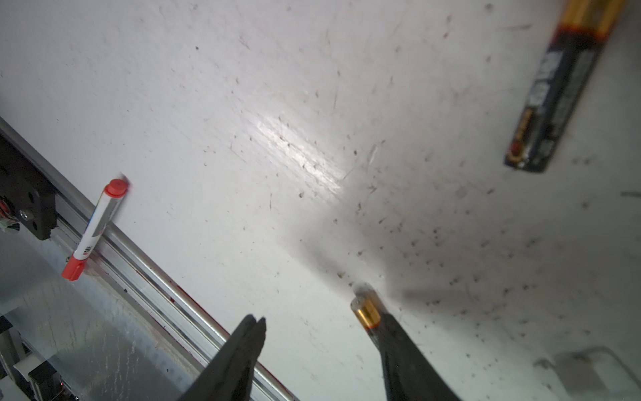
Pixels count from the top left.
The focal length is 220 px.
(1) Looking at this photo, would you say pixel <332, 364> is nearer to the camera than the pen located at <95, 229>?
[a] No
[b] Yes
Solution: [b]
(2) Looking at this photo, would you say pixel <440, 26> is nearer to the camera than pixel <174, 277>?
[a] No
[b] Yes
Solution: [b]
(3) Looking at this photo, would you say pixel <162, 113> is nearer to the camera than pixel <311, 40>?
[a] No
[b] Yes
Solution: [a]
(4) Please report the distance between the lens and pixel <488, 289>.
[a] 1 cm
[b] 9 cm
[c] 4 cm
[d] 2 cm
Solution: [b]
